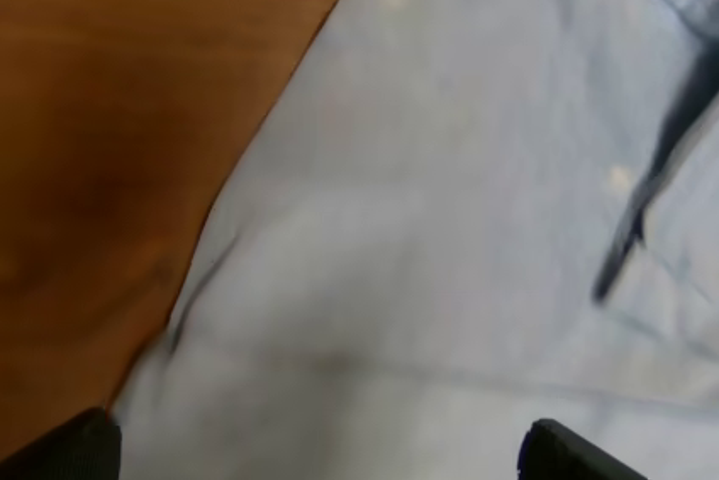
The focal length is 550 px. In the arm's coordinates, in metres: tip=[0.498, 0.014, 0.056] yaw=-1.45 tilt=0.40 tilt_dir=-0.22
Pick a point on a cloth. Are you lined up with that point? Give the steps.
Cloth: pixel (492, 243)
Where the gripper would land: (289, 345)
Offset right in the picture ≈ 0.060 m
Offset up in the picture ≈ 0.030 m
Picture right, in the arm's axes = (cos(yaw), sin(yaw)) = (cos(-1.45), sin(-1.45)) = (0.121, -0.993)
Picture up, in the arm's axes = (-sin(yaw), cos(yaw)) = (0.993, 0.121)
Move = offset right * picture right + offset up * picture up = 0.060 * (0.121, -0.993) + 0.030 * (0.993, 0.121) = (0.037, -0.056) m
New position = tip + move = (0.498, 0.014) + (0.037, -0.056) = (0.535, -0.042) m
Length of the move = sqrt(0.037^2 + (-0.056)^2) = 0.067 m
Lined up (within 0.02 m)? 0.067 >= 0.02, so no
